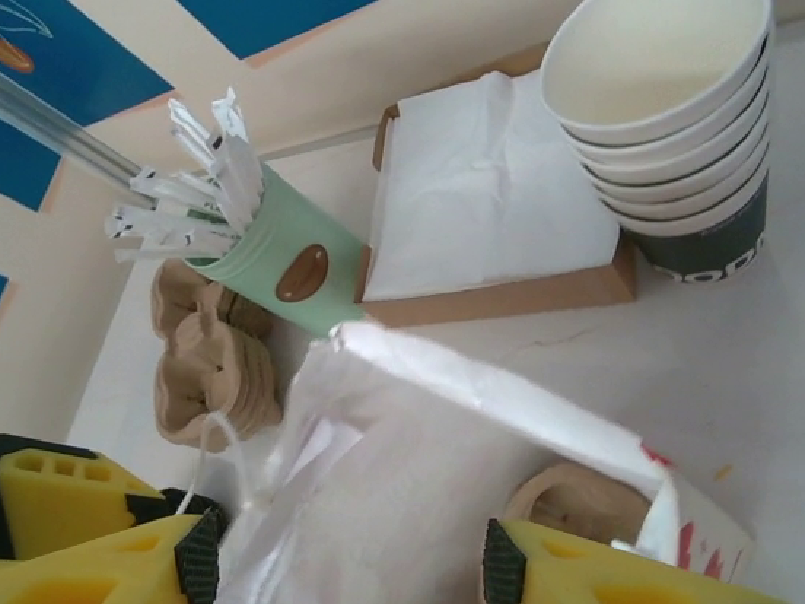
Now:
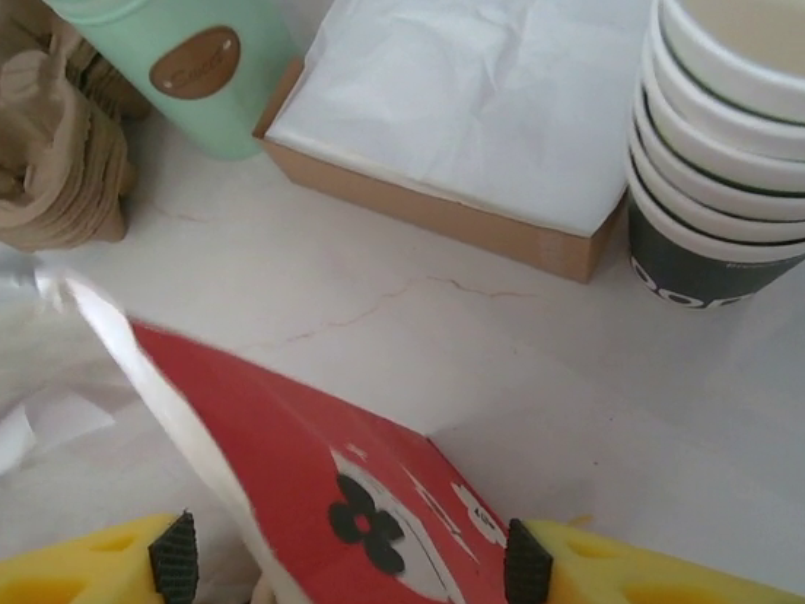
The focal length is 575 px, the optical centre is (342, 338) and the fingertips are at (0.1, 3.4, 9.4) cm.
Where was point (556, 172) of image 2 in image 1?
[570, 235]
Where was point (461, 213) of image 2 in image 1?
[519, 289]
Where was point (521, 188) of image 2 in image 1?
[551, 255]
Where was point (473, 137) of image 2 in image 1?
[504, 239]
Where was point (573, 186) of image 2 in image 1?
[585, 237]
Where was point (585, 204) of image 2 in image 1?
[599, 244]
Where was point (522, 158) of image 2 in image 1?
[543, 236]
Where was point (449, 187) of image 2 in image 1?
[502, 275]
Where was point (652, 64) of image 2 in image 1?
[577, 150]
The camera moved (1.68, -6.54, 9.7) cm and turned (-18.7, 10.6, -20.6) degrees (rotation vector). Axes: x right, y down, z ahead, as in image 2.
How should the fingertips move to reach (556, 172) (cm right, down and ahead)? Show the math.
Same point in image 1: (570, 235)
Lens distortion: small
Without the rotation = (570, 235) rotated by (18.7, -10.6, 20.6) degrees = (526, 115)
Shift in y = 115 - 172 = -57 px
Pixels from centre = 115 - 338 = -223 px
Depth = (focal length * move down - pixels from centre * move ahead) / shift = (575 * (-6.54) - (-223) * 9.7) / (-57) = (-3760.5 - (-2163.1)) / (-57) = -1597.4 / (-57) = 28.0 cm
Right of the camera = (x - centre x) * depth / focal length = (556 - 342) * 28.0 / 575 = 10.4 cm
Down from the camera = (y - centre y) * depth / focal length = (172 - 338) * 28.0 / 575 = -8.1 cm
From the fingertips = (right, down, depth) - fingertips = (10.4, -8.1, 28.0) - (0.1, 3.4, 9.4) = (10.3, -11.5, 18.6) cm
Is that point where the fingertips would close? no
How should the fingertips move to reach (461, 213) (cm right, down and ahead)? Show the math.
Same point in image 1: (519, 289)
Lens distortion: small
Without the rotation = (519, 289) rotated by (18.7, -10.6, 20.6) degrees = (457, 148)
Shift in y = 148 - 213 = -65 px
Pixels from centre = 148 - 338 = -190 px
Depth = (focal length * move down - pixels from centre * move ahead) / shift = (575 * (-6.54) - (-190) * 9.7) / (-65) = (-3760.5 - (-1843)) / (-65) = -1917.5 / (-65) = 29.5 cm
Right of the camera = (x - centre x) * depth / focal length = (461 - 342) * 29.5 / 575 = 6.1 cm
Down from the camera = (y - centre y) * depth / focal length = (213 - 338) * 29.5 / 575 = -6.4 cm
From the fingertips = (right, down, depth) - fingertips = (6.1, -6.4, 29.5) - (0.1, 3.4, 9.4) = (6.0, -9.8, 20.1) cm
Is that point where the fingertips would close? no
